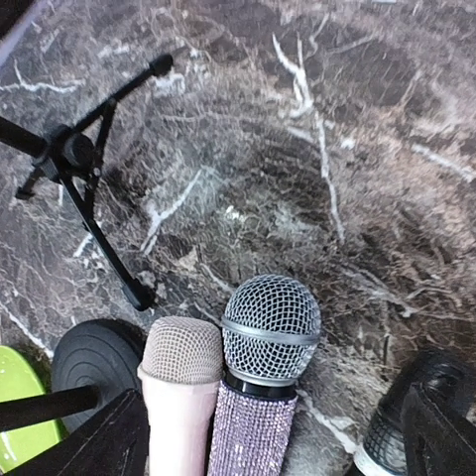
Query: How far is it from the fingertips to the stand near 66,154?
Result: about 199mm
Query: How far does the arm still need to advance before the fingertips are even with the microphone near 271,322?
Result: about 56mm
